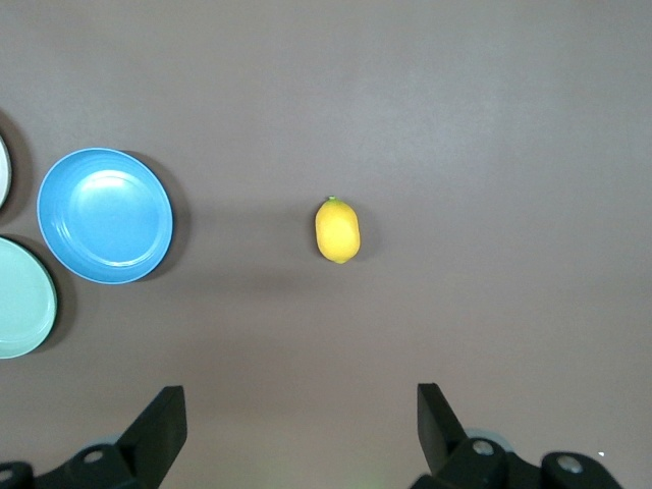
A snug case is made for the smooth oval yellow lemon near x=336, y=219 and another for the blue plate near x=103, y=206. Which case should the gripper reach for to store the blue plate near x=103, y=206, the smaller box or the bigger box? the bigger box
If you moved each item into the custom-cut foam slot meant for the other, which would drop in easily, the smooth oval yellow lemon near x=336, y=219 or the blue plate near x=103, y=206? the smooth oval yellow lemon
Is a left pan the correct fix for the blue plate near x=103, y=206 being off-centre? yes
